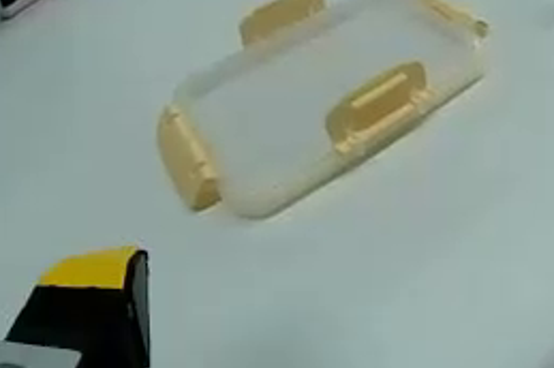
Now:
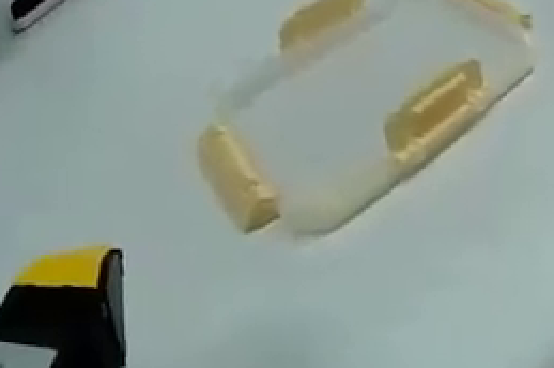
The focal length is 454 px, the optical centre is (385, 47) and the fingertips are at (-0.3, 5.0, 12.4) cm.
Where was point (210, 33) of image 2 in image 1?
[181, 27]
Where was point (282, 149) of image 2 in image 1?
[234, 137]
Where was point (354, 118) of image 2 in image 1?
[300, 112]
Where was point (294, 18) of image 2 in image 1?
[252, 16]
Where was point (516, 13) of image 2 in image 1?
[471, 20]
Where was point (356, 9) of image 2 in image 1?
[315, 11]
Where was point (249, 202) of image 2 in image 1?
[195, 183]
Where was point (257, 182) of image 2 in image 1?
[204, 165]
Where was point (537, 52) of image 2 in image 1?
[488, 58]
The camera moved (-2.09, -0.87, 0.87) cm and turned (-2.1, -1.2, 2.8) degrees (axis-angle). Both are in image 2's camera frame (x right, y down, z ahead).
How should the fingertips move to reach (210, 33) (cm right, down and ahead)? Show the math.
Match in image 1: (181, 27)
Lens distortion: too large to triangulate
Estimated depth ≈ 31.3 cm
Right of the camera ≈ -12.7 cm
Down from the camera ≈ -1.0 cm
Offset = (right, down, depth) - fingertips = (-12.7, -1.0, 31.3) - (-0.3, 5.0, 12.4) = (-12.4, -6.0, 18.9) cm
Between the fingers? no
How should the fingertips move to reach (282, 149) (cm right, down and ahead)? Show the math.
Match in image 1: (234, 137)
Lens distortion: too large to triangulate
Estimated depth ≈ 23.0 cm
Right of the camera ≈ -5.4 cm
Down from the camera ≈ 5.3 cm
Offset = (right, down, depth) - fingertips = (-5.4, 5.3, 23.0) - (-0.3, 5.0, 12.4) = (-5.1, 0.3, 10.6) cm
Between the fingers? no
